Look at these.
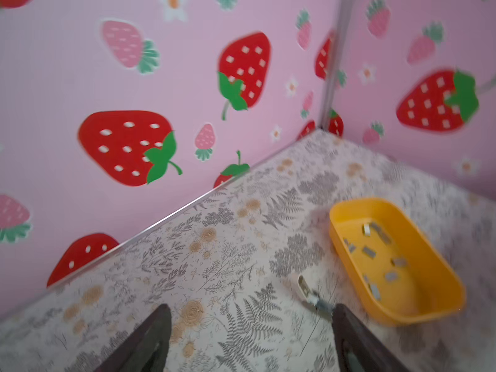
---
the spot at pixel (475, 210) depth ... 501 mm.
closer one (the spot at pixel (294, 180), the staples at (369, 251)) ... The staples at (369, 251).
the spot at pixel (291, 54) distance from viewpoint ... 646 mm.
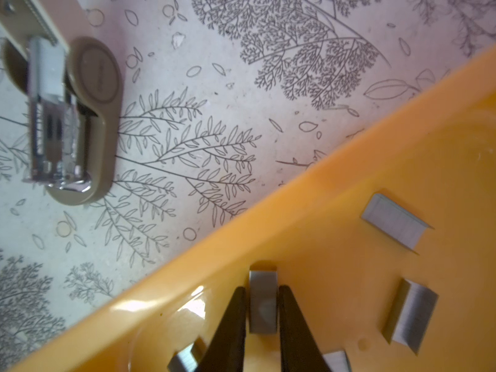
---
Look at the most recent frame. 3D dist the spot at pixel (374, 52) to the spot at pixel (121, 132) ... 127 mm.
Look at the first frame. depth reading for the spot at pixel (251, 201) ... 591 mm.
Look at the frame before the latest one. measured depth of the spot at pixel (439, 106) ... 594 mm.
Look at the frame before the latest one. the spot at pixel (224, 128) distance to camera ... 603 mm.
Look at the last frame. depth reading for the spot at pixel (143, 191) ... 105 mm.
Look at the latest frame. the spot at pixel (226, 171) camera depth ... 101 mm.
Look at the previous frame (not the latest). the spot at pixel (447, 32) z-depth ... 525 mm.
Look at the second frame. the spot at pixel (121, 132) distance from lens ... 105 mm.
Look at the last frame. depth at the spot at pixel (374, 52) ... 93 mm.
